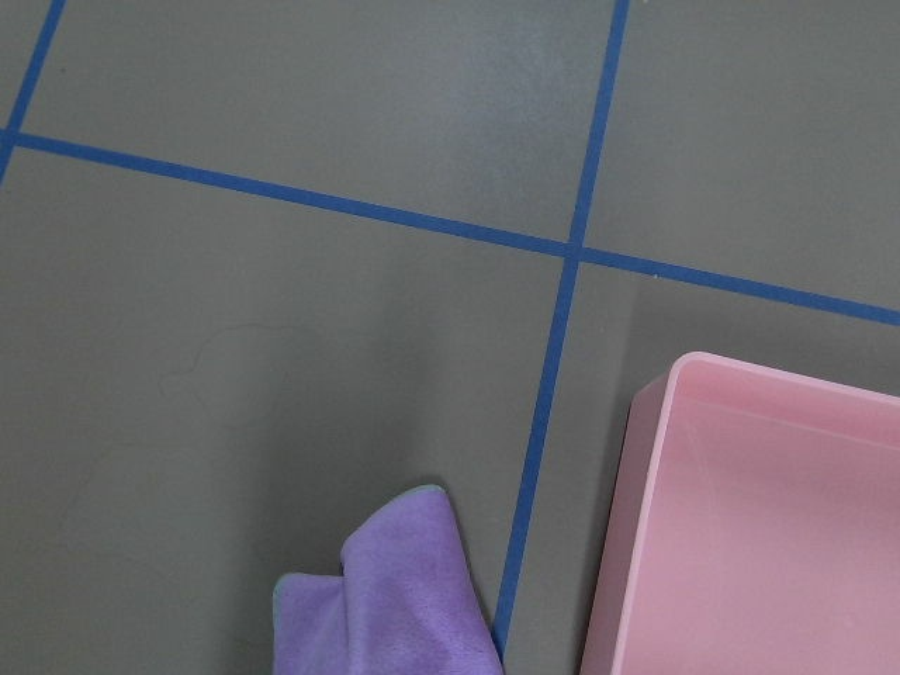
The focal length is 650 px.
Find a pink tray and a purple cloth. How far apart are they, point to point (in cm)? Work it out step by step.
Pink tray: pixel (751, 563), depth ≈ 40.0 cm
Purple cloth: pixel (401, 615), depth ≈ 34.3 cm
Offset across the image ≈ 21.1 cm
Depth offset = 40.0 − 34.3 = 5.7 cm
Distance = √(offset across the image² + depth offset²) = √(21.1² + 5.7²) = 21.9 cm
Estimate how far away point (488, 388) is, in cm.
42.2
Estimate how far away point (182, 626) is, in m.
0.401
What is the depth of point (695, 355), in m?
0.322
